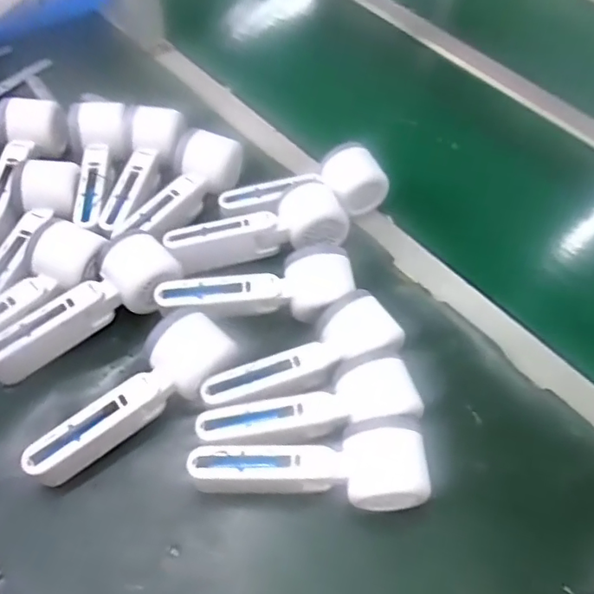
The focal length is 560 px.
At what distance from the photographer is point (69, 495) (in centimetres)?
40.0

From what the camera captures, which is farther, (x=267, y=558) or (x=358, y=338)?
(x=358, y=338)

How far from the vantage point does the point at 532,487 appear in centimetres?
42.6

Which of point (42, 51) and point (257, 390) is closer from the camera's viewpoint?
point (257, 390)

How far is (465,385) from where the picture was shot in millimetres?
470

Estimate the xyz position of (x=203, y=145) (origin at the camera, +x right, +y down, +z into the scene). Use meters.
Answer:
(-0.091, -0.148, 0.542)

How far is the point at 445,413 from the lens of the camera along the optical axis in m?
0.462

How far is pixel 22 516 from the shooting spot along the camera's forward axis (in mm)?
386

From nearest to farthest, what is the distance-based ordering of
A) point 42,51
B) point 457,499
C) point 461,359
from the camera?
point 457,499, point 461,359, point 42,51

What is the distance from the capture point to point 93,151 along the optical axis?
1.765ft

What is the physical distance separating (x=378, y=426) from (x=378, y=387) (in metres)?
0.029

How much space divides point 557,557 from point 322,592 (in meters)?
0.174

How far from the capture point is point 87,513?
0.397 metres

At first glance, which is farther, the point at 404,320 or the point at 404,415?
the point at 404,320

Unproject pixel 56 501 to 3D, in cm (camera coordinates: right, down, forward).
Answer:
(-17.2, 14.6, 39.6)

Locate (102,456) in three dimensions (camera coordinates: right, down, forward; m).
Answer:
(-0.145, 0.119, 0.415)

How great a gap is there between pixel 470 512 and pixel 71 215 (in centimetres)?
42.1

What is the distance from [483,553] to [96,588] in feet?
0.898

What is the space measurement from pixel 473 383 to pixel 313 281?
0.526 feet

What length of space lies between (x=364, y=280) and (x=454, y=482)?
7.52 inches

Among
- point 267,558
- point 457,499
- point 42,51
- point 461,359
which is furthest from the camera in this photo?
point 42,51

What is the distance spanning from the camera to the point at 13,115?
21.59 inches

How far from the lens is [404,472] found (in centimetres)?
39.2
